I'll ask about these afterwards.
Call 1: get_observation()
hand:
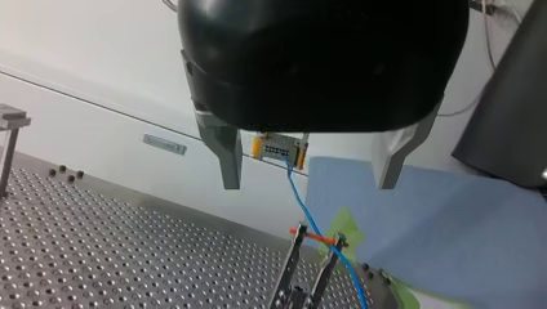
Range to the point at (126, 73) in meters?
Approximately 1.284 meters.
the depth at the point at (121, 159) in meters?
Approximately 1.102 meters.
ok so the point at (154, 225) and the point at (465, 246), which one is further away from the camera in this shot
The point at (465, 246).
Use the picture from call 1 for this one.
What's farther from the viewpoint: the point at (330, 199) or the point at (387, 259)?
The point at (330, 199).
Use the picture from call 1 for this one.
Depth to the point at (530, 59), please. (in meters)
Approximately 1.163 meters.
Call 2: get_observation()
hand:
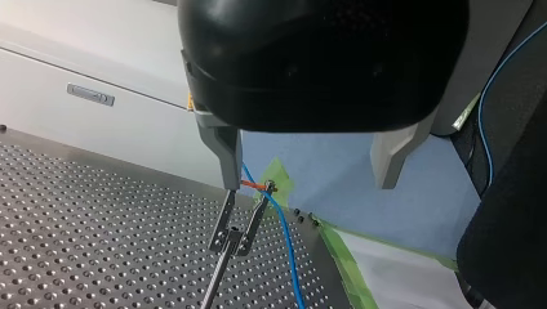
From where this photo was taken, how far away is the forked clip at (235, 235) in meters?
Approximately 0.293 meters.
